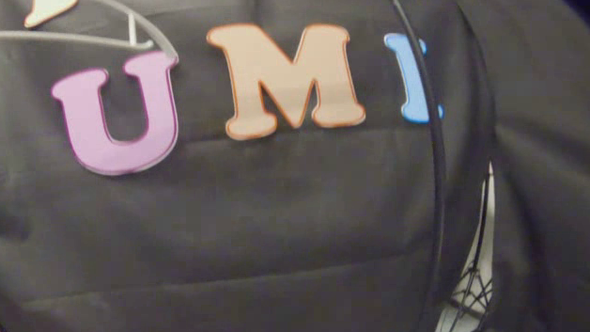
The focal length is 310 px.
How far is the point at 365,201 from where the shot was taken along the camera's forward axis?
2.496 feet

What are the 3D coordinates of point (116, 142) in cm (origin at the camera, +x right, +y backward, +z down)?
(-39.4, -59.9, -7.9)

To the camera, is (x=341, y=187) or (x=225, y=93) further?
(x=341, y=187)

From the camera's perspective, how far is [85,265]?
540 millimetres

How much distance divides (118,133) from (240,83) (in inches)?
12.00

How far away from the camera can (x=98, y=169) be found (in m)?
0.58

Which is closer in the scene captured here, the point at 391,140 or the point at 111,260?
the point at 111,260

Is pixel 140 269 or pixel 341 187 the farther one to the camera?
pixel 341 187

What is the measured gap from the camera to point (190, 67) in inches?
24.71

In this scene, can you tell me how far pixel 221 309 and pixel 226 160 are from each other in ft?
1.36

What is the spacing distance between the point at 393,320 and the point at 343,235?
43.2cm

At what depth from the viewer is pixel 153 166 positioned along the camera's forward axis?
24.49 inches

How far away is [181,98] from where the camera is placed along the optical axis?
2.061 ft

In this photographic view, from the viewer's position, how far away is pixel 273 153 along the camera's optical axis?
0.70 meters

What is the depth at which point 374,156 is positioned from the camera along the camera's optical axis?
77.5 cm

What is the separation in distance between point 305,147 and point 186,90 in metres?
0.31

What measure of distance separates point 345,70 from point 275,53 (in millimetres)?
179

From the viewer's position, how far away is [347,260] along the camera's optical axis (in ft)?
2.46

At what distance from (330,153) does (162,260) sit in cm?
49.6

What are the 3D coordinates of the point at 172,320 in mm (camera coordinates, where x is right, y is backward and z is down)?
(-288, -596, 422)

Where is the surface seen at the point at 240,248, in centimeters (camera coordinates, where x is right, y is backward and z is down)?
(-12.5, -66.3, 21.7)
